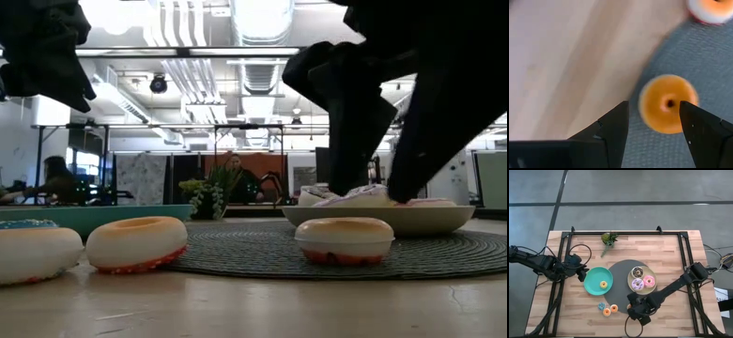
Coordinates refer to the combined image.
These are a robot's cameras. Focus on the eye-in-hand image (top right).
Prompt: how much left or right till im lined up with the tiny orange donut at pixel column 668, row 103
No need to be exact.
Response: Probably 1 centimeter right.

